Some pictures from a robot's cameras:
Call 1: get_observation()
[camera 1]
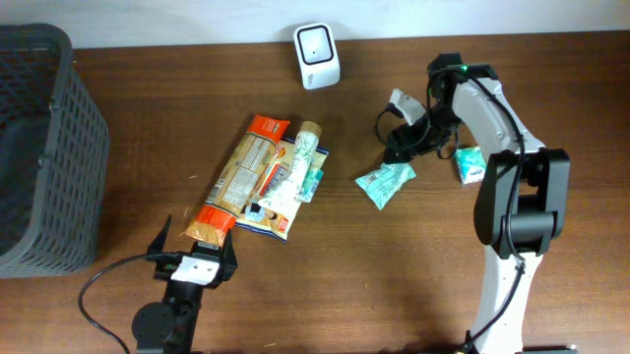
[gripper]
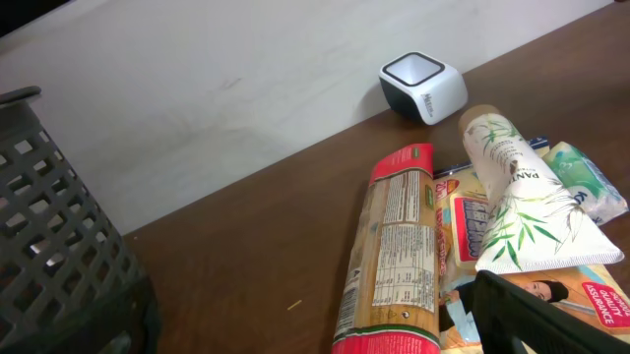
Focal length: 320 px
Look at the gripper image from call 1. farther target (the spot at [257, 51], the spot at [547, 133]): spot at [257, 51]
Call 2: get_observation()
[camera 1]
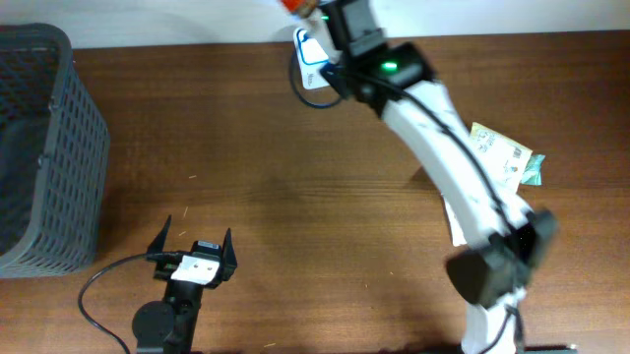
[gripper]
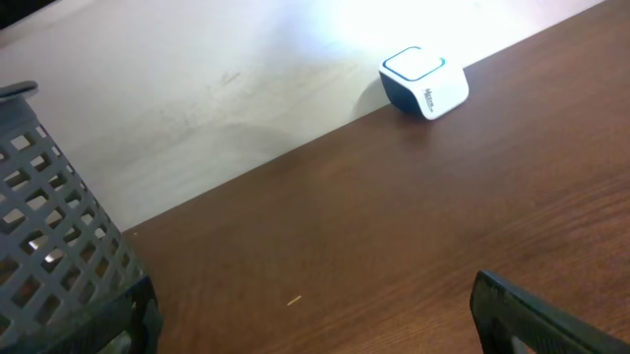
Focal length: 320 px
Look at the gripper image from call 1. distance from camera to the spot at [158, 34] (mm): 491
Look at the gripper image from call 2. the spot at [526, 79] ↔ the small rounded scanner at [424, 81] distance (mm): 159
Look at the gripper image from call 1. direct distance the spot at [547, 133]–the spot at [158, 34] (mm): 557
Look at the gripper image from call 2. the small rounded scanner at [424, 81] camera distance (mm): 474
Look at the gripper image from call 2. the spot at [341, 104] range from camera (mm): 589
